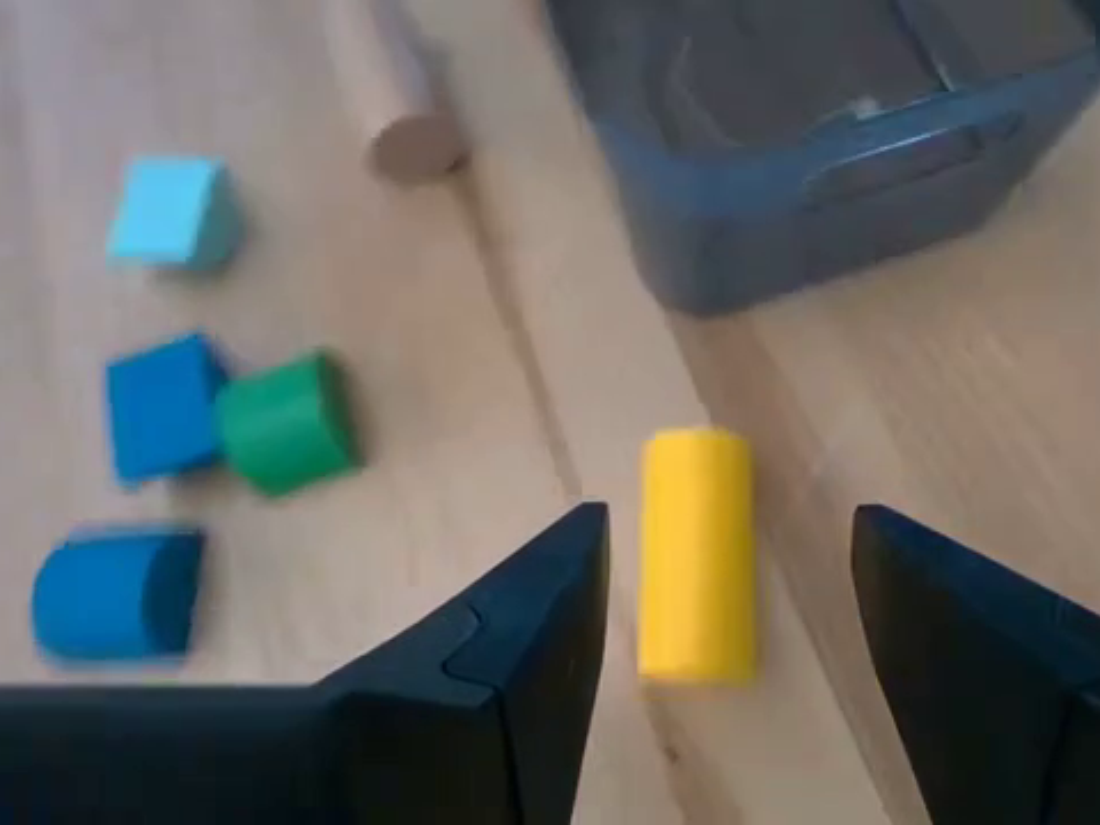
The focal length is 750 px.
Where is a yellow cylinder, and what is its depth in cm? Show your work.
Location: (693, 553)
Edges: (697, 427), (697, 684)
Span in the image = 684 - 427 = 257 px
True span ≈ 6.3 cm
Depth = focal length * true span / span in the image = 750 * 6.3 / 257 = 18.4 cm
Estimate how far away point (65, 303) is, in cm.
24.5
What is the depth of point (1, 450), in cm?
22.8
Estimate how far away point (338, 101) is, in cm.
27.0
